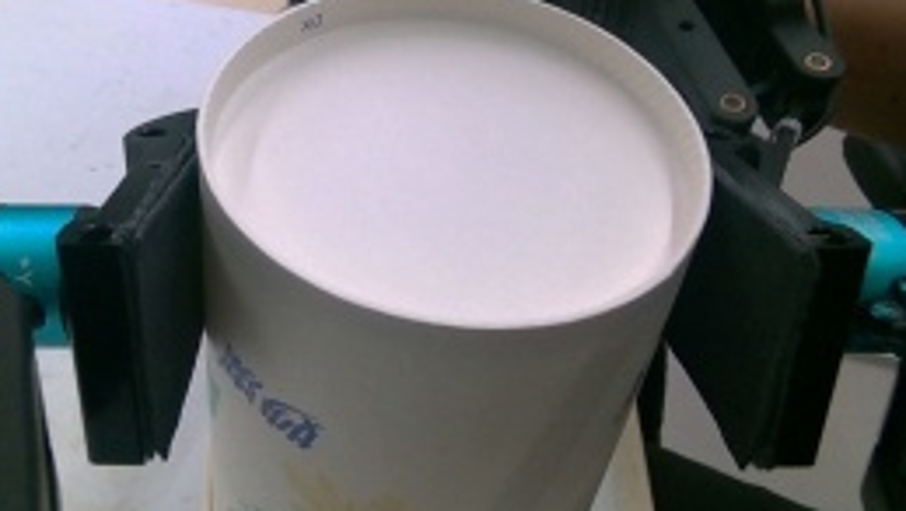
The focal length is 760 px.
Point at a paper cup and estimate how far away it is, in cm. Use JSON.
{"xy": [456, 176], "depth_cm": 8.8}
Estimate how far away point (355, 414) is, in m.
0.081
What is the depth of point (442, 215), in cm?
8.5
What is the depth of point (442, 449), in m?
0.081
